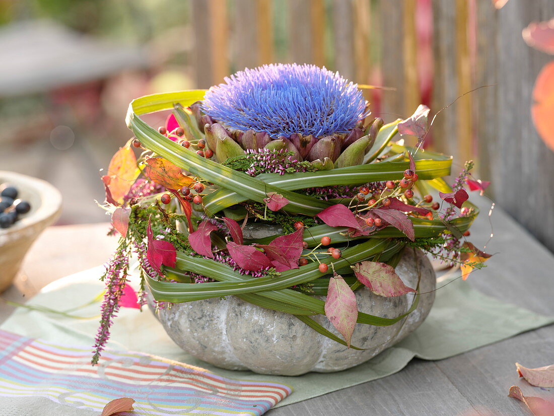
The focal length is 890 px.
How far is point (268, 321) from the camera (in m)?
0.60
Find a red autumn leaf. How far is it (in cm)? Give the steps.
Position in the image: (341, 306)
Edge pixels: (335, 273), (349, 347)
Apparent size = sqrt((349 - 335)^2 + (347 - 273)^2) = 75 px
Real size: about 4.8 cm
Distance from the camera = focal length * real size / apparent size = 890 * 4.8 / 75 = 57.0 cm
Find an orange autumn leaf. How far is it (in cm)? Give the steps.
Position in the image: (121, 174)
Edge pixels: (114, 201), (128, 144)
Apparent size = sqrt((128 - 114)^2 + (201 - 144)^2) = 59 px
Real size: about 4.3 cm
Distance from the camera = focal length * real size / apparent size = 890 * 4.3 / 59 = 64.9 cm
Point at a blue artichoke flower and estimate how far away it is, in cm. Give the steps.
Position in the image: (286, 101)
Edge pixels: (203, 100), (366, 104)
Apparent size = sqrt((366 - 203)^2 + (104 - 100)^2) = 163 px
Real size: about 11.3 cm
Distance from the camera = focal length * real size / apparent size = 890 * 11.3 / 163 = 61.7 cm
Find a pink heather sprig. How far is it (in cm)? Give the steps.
Position in the image: (111, 298)
Edge pixels: (95, 363), (122, 248)
Apparent size = sqrt((122 - 95)^2 + (363 - 248)^2) = 118 px
Real size: about 8.2 cm
Distance from the camera = focal length * real size / apparent size = 890 * 8.2 / 118 = 61.8 cm
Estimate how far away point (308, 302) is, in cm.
58.4
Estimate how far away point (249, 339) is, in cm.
60.3
